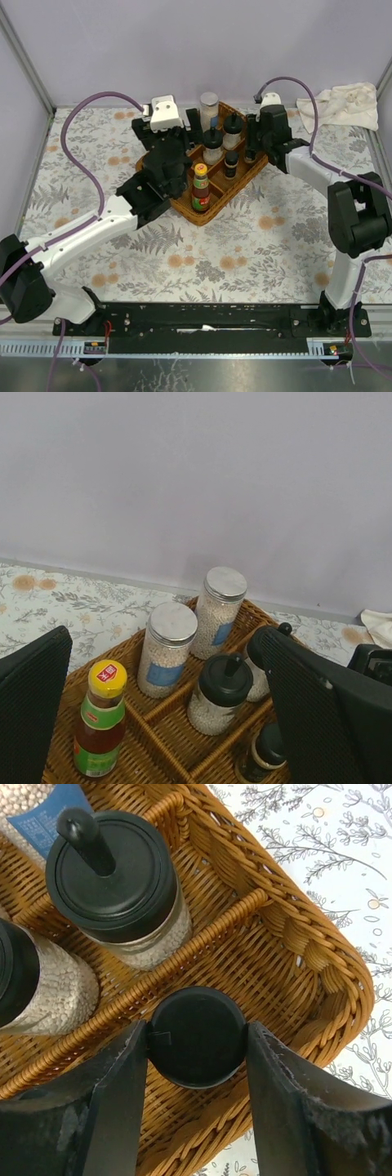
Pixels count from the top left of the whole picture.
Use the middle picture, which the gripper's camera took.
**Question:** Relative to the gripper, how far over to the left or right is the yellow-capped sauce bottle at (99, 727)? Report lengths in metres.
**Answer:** 0.065 metres to the left.

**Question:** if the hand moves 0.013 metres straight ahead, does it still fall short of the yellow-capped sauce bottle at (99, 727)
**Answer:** Yep.

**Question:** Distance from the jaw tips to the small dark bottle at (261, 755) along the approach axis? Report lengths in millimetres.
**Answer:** Roughly 26 millimetres.

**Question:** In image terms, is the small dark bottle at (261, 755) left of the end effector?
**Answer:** Nope.

